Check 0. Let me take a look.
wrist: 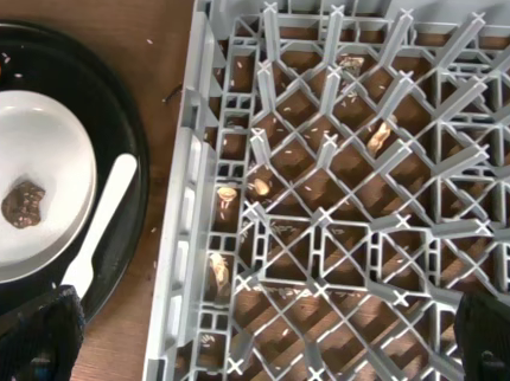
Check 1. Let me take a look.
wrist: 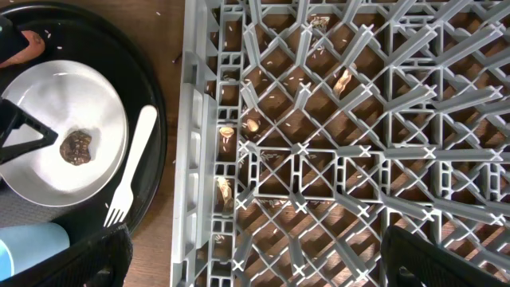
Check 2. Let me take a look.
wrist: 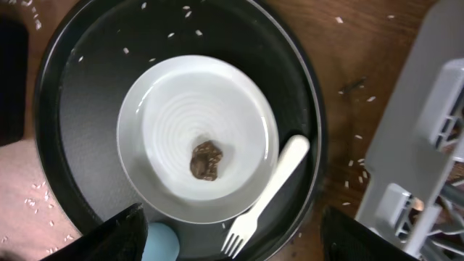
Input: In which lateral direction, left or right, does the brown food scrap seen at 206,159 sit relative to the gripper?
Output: left
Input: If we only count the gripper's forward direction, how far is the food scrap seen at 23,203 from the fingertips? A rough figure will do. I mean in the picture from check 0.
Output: 241 mm
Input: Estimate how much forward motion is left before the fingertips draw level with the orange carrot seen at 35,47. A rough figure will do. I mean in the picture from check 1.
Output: 281 mm
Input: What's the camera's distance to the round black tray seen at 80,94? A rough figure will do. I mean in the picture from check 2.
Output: 305 mm
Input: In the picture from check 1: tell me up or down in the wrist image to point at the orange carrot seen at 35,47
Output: up
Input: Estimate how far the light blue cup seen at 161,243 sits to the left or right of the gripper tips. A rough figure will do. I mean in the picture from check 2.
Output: left by 79 mm
